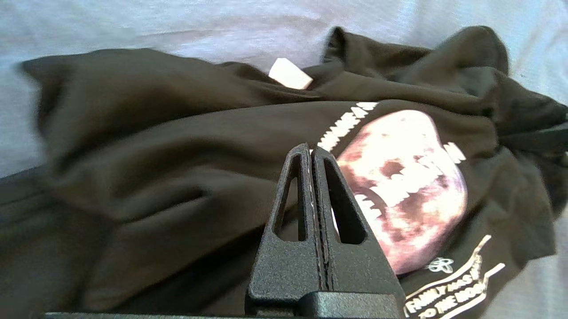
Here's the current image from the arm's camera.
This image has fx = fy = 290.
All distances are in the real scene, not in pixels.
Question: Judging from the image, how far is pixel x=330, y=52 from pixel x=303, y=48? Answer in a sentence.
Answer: The estimated distance from pixel x=303, y=48 to pixel x=330, y=52 is 24 mm.

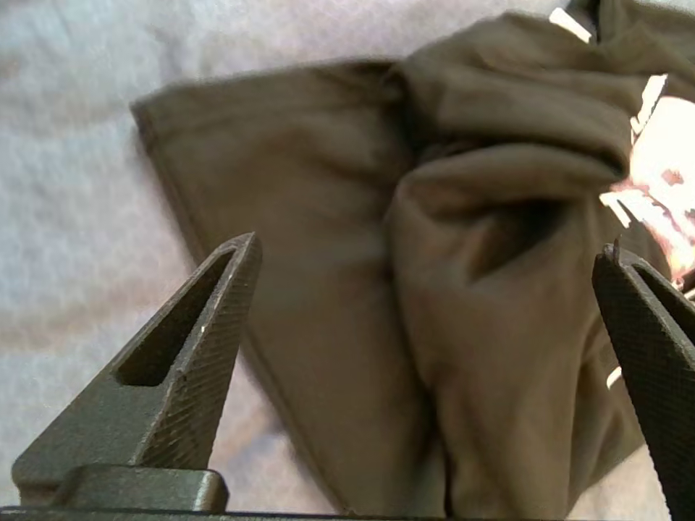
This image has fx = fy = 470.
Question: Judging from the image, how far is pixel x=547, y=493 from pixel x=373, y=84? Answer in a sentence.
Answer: The estimated distance from pixel x=373, y=84 to pixel x=547, y=493 is 204 mm.

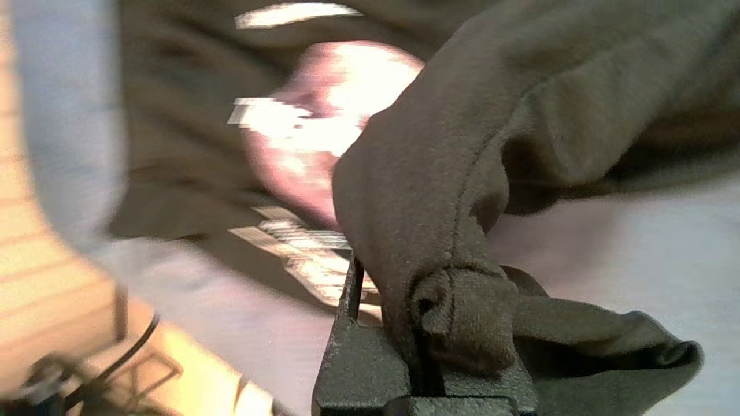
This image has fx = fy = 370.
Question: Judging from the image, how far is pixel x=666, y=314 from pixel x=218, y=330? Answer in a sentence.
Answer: The estimated distance from pixel x=218, y=330 to pixel x=666, y=314 is 342 mm.

